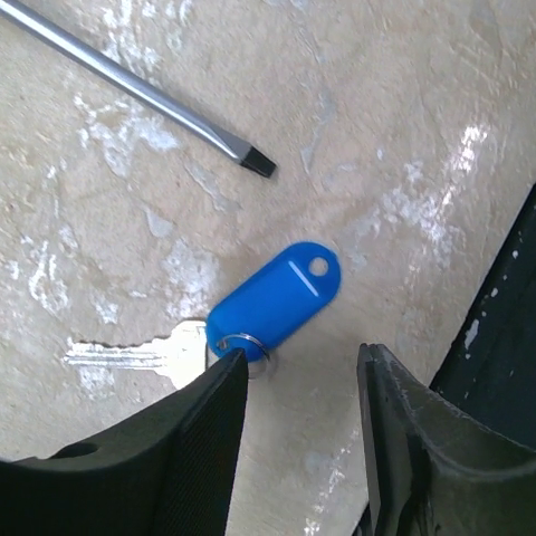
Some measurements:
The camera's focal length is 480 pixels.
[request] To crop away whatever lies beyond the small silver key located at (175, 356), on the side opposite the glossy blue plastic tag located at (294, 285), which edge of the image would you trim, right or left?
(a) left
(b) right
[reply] (a) left
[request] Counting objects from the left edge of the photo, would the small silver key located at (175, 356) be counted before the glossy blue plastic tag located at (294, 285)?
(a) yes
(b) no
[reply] (a) yes
